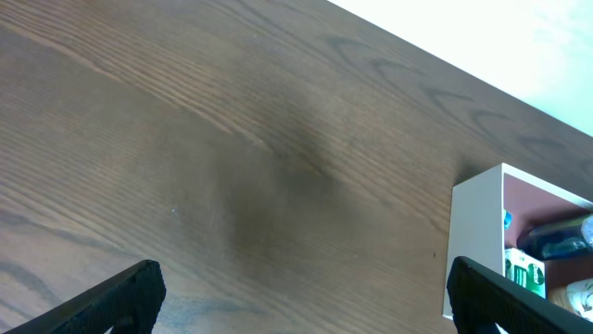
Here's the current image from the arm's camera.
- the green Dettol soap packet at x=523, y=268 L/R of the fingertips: Right.
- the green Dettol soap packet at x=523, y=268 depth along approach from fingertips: 22.7 cm.
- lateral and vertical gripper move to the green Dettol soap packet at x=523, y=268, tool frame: 30.0 cm right; 22.3 cm down.
